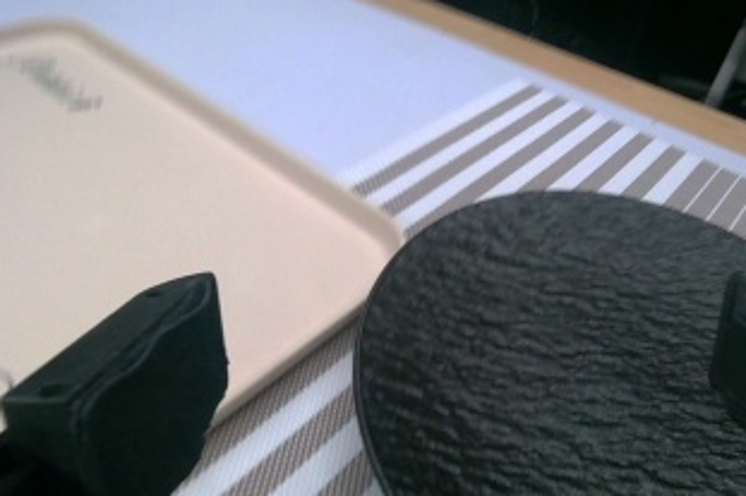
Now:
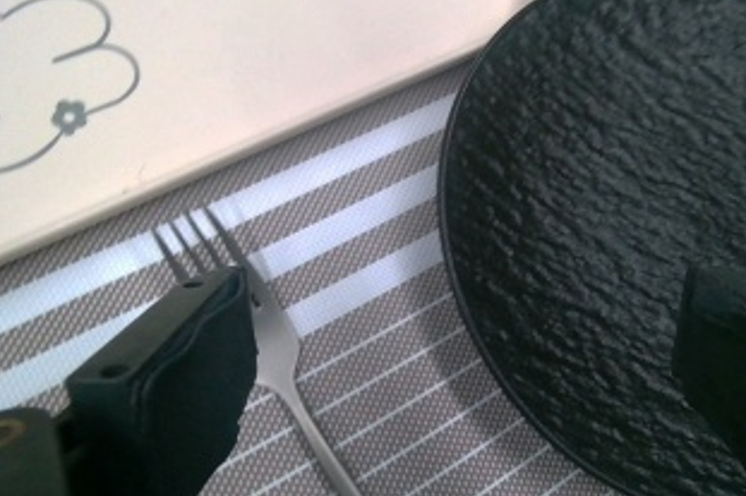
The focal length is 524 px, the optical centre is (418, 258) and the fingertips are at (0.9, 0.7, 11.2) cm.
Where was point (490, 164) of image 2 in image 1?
[407, 390]
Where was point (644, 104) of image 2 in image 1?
[529, 297]
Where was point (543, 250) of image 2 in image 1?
[491, 456]
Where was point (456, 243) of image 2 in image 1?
[395, 478]
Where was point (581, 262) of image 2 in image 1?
[535, 455]
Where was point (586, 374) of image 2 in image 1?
out of view
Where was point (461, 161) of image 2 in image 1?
[376, 396]
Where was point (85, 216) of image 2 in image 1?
out of view
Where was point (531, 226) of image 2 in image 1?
[469, 436]
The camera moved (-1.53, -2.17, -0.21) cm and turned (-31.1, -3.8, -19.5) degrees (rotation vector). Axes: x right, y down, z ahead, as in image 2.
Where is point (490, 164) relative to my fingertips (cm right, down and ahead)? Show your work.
Match in image 1: (407, 390)
Lens distortion: small
Corrected for the turn = (407, 390) rotated by (31.1, 3.8, 19.5) degrees = (448, 98)
Disparity in y = 98 - 164 = -66 px
Pixels from centre = 98 - 258 = -160 px
Depth = (focal length * move down - pixels from centre * move ahead) / disparity = (524 * (-2.17) - (-160) * (-0.21)) / (-66) = (-1137.08 - 33.6) / (-66) = -1170.68 / (-66) = 17.7 cm
Right of the camera = (x - centre x) * depth / focal length = (490 - 418) * 17.7 / 524 = 2.4 cm
Down from the camera = (y - centre y) * depth / focal length = (164 - 258) * 17.7 / 524 = -3.2 cm
Offset = (right, down, depth) - fingertips = (2.4, -3.2, 17.7) - (0.9, 0.7, 11.2) = (1.5, -3.9, 6.5) cm
Between the fingers? no
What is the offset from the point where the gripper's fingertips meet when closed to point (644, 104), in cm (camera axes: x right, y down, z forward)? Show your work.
Match in image 1: (529, 297)
Lens distortion: small
Corrected for the turn = (529, 297) rotated by (31.1, 3.8, 19.5) degrees = (609, 46)
Disparity in y = 46 - 104 = -58 px
Pixels from centre = 46 - 258 = -212 px
Depth = (focal length * move down - pixels from centre * move ahead) / disparity = (524 * (-2.17) - (-212) * (-0.21)) / (-58) = (-1137.08 - 44.52) / (-58) = -1181.6 / (-58) = 20.4 cm
Right of the camera = (x - centre x) * depth / focal length = (644 - 418) * 20.4 / 524 = 8.8 cm
Down from the camera = (y - centre y) * depth / focal length = (104 - 258) * 20.4 / 524 = -6.0 cm
Offset = (right, down, depth) - fingertips = (8.8, -6.0, 20.4) - (0.9, 0.7, 11.2) = (7.9, -6.7, 9.2) cm
Between the fingers? no
